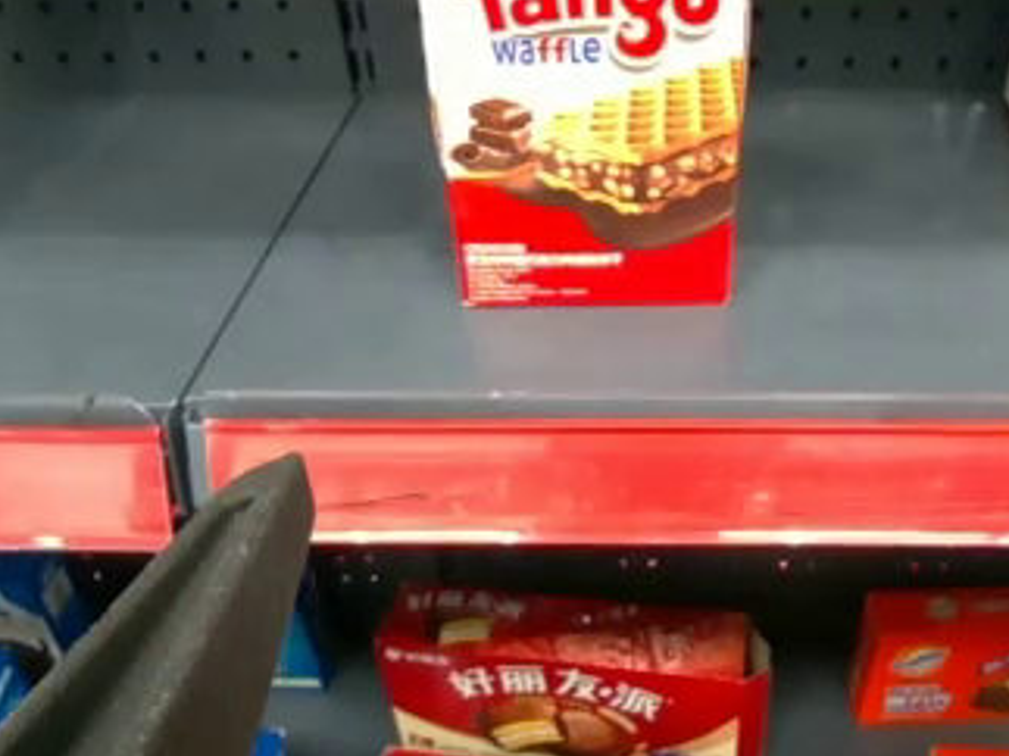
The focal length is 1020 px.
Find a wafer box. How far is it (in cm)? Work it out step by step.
Pixel: (591, 126)
Edges: (435, 134), (741, 134)
Apparent size = 741 - 435 = 306 px
Real size ≈ 9.8 cm
Distance from the camera = focal length × real size / apparent size = 1020 × 9.8 / 306 = 32.7 cm
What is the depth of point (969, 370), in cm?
33.0
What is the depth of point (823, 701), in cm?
73.9
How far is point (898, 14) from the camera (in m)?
0.495
